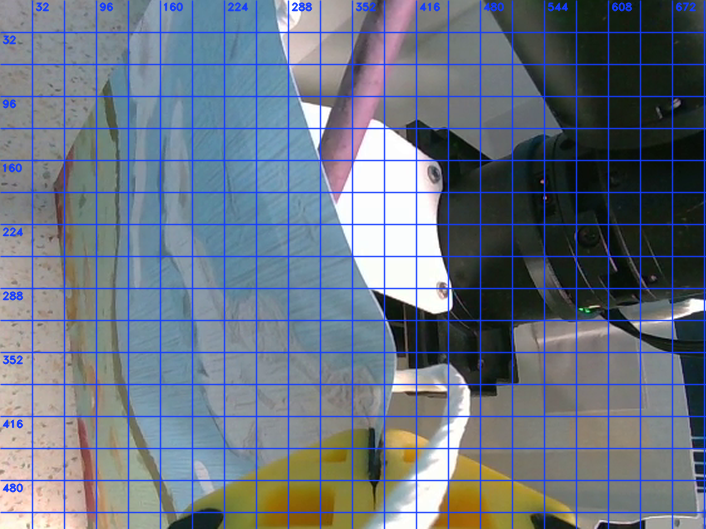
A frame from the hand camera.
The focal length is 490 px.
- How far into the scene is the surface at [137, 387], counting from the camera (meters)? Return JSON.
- {"result_m": 0.189}
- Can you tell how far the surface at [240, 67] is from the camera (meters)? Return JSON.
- {"result_m": 0.107}
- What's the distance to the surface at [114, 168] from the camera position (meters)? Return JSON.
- {"result_m": 0.193}
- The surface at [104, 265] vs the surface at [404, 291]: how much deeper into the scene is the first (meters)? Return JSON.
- {"result_m": 0.076}
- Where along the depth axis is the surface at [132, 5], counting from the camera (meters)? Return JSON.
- {"result_m": 0.363}
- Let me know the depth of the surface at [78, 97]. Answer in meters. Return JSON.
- {"result_m": 0.324}
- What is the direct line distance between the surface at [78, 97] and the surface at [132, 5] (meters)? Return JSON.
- {"result_m": 0.091}
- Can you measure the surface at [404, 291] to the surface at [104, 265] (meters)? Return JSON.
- {"result_m": 0.144}
